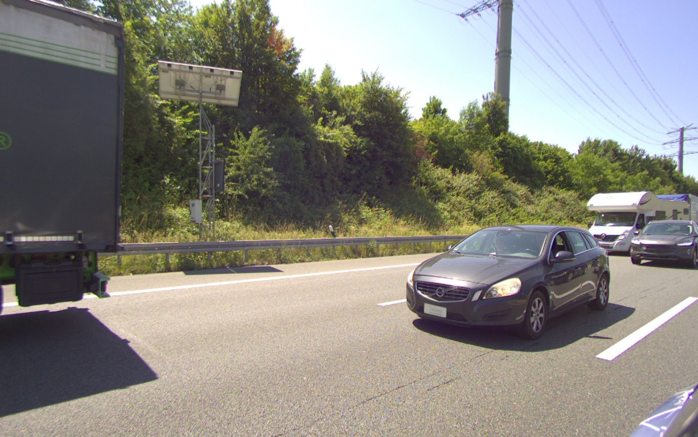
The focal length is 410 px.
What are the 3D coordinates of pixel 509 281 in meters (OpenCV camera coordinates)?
(2.00, 0.76, 5.25)

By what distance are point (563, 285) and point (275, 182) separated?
15851 millimetres

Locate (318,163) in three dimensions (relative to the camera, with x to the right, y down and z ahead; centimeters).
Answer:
(-174, -301, 2317)

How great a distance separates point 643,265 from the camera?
48.8ft

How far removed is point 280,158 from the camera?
20.7m

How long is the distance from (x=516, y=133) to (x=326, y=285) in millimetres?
49118

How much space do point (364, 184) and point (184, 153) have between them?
11.5 metres

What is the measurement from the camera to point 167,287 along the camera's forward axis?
8.47 meters

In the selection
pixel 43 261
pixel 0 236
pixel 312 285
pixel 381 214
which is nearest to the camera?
pixel 0 236

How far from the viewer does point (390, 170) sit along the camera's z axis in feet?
94.3

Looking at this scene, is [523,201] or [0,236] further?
[523,201]

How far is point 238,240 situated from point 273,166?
21.1 ft

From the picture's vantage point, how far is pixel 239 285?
29.6 ft

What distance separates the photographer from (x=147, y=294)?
770cm

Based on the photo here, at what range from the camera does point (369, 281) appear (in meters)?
9.94

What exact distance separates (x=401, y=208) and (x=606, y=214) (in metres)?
11.1

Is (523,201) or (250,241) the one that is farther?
(523,201)

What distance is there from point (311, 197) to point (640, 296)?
1578cm

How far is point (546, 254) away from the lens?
5956 millimetres

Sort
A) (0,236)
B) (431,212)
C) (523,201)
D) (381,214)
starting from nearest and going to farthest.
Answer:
(0,236) < (381,214) < (431,212) < (523,201)

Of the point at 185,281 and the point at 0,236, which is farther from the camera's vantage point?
the point at 185,281

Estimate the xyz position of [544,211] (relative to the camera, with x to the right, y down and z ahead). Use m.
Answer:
(18.51, -0.62, 39.97)

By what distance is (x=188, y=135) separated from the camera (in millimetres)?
17965
